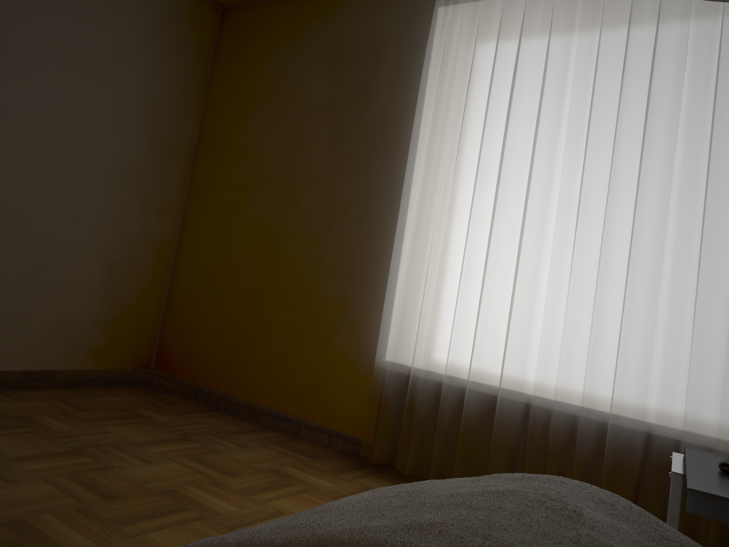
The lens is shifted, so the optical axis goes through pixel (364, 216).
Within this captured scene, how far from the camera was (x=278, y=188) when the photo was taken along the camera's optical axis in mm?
3572

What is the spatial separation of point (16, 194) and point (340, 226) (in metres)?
1.65

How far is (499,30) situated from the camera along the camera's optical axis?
2.83 meters

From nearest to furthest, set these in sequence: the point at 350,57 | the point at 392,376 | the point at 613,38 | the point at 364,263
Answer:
the point at 613,38, the point at 392,376, the point at 364,263, the point at 350,57

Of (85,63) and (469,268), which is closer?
(469,268)

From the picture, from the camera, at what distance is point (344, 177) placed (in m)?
3.31

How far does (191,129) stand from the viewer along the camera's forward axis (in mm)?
4047

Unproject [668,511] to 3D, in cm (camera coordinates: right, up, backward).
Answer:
(67, -65, -139)

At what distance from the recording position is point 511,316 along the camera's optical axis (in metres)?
2.54

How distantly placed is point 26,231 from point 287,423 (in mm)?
1671

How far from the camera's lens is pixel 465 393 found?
263 centimetres

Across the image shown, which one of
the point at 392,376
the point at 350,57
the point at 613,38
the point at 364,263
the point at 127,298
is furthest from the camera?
the point at 127,298

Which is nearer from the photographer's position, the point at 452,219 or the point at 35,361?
the point at 452,219

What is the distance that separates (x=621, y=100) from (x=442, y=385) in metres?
1.37

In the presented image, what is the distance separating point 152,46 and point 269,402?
7.20 feet

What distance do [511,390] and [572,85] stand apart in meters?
1.26

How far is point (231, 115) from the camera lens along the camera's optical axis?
3928mm

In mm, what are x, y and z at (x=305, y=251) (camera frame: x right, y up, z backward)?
(-319, -187, -3373)

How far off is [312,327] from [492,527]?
8.19 ft

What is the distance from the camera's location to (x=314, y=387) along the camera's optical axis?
10.4ft

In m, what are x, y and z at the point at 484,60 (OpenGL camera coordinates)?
(0.55, 0.71, -2.88)

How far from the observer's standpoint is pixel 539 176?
2.58m

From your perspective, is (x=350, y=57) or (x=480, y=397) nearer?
(x=480, y=397)
